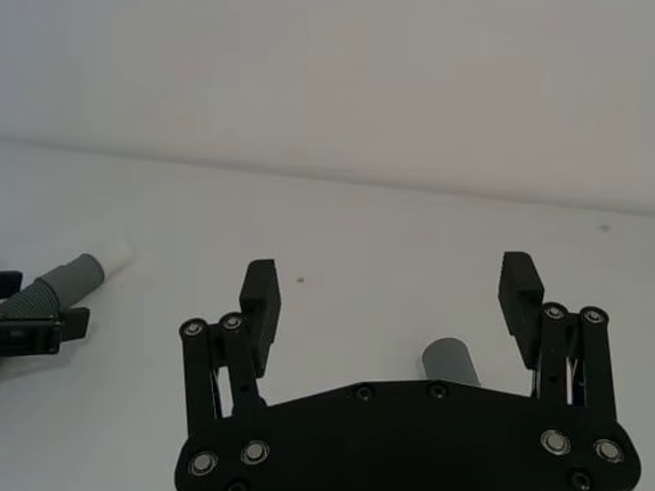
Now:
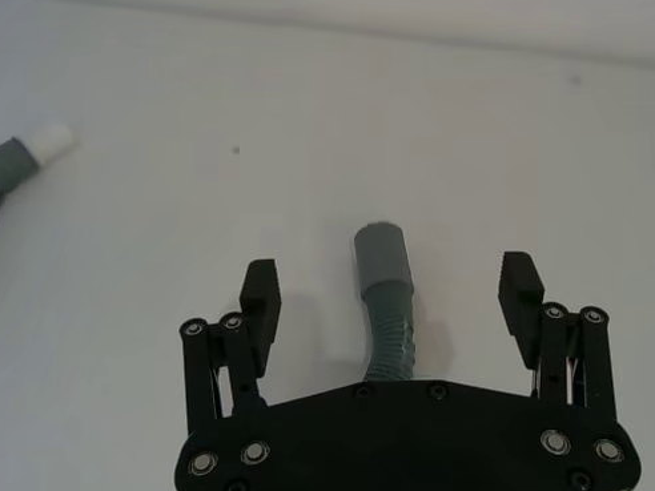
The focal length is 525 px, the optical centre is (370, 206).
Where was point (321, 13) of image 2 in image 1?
[365, 156]
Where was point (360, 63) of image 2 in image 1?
[401, 197]
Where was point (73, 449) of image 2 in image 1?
out of view
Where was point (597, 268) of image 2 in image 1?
[652, 373]
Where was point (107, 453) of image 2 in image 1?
out of view
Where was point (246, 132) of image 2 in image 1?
[304, 257]
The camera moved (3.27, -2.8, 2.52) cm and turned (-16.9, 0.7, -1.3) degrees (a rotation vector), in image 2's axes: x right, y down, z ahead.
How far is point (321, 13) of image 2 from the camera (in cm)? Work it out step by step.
Match in image 1: (365, 156)
Lens distortion: small
Corrected for the turn = (365, 156) rotated by (16.9, -0.7, 1.3) degrees = (361, -10)
Disparity in x = 361 - 321 = 40 px
Pixels from centre = 361 - 370 = -9 px
Depth = (focal length * move right - pixels from centre * move ahead) / disparity = (525 * 3.27 - (-9) * 2.52) / 40 = (1716.75 - (-22.68)) / 40 = 1739.43 / 40 = 43.5 cm
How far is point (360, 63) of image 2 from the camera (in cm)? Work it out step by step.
Match in image 1: (401, 197)
Lens distortion: small
Corrected for the turn = (401, 197) rotated by (16.9, -0.7, 1.3) degrees = (398, 37)
Disparity in x = 398 - 360 = 38 px
Pixels from centre = 398 - 370 = 28 px
Depth = (focal length * move right - pixels from centre * move ahead) / disparity = (525 * 3.27 - 28 * 2.52) / 38 = (1716.75 - 70.56) / 38 = 1646.19 / 38 = 43.3 cm
